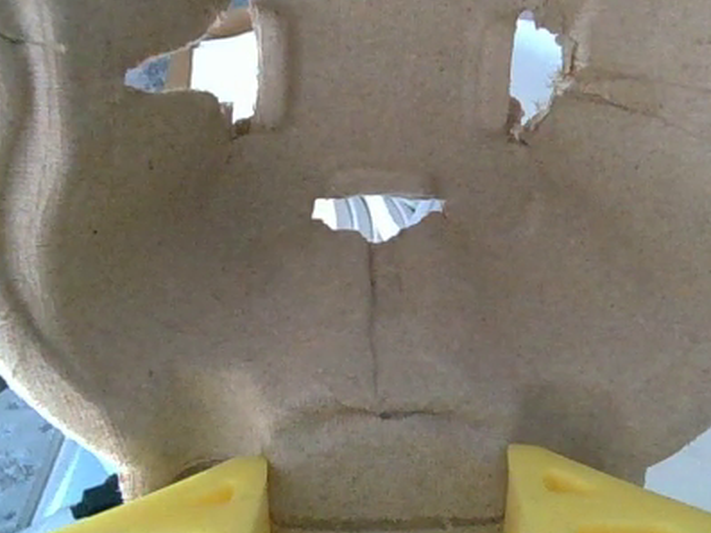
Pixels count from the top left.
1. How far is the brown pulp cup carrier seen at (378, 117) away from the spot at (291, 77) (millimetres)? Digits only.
15
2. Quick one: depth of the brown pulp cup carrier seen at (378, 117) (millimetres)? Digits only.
109
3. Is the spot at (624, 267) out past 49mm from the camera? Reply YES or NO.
YES
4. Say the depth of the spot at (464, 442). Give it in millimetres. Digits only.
88
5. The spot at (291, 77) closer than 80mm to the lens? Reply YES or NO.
NO
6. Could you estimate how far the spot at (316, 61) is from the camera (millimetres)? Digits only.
106
